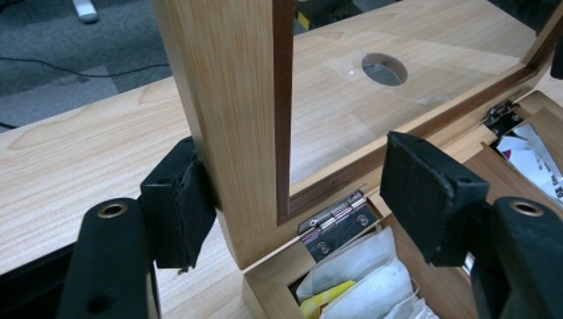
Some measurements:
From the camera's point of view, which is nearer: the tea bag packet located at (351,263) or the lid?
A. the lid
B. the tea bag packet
B
